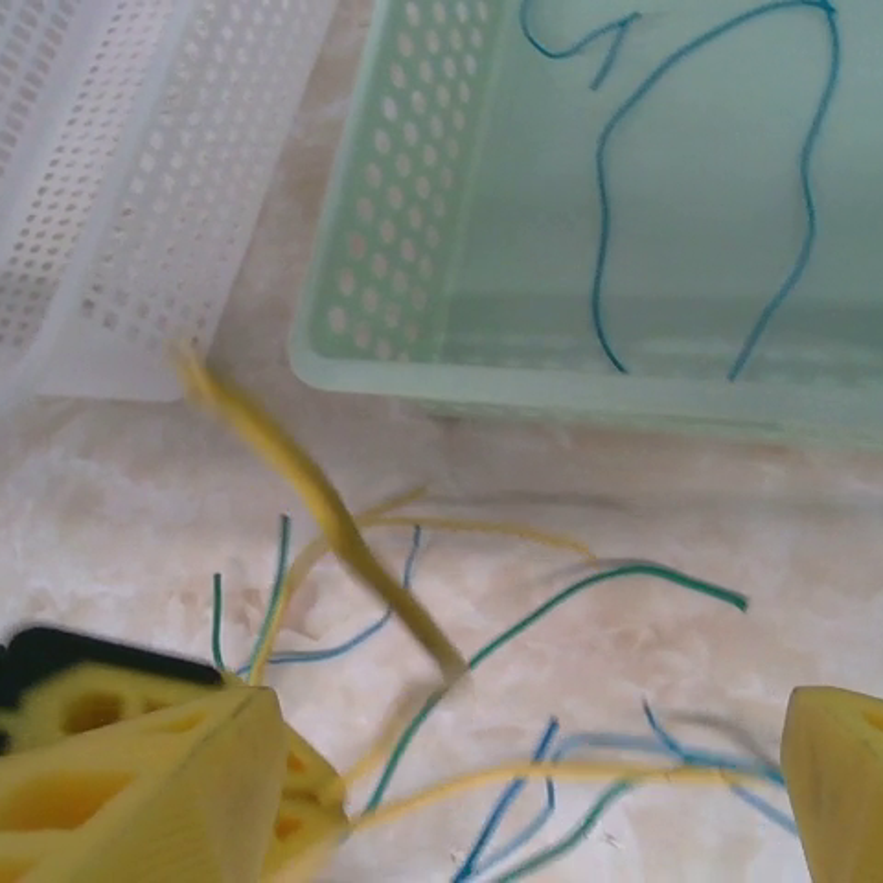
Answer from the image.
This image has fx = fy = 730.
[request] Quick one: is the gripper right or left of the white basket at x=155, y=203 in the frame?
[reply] right
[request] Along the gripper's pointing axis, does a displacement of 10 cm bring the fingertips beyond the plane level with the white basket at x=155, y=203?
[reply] no
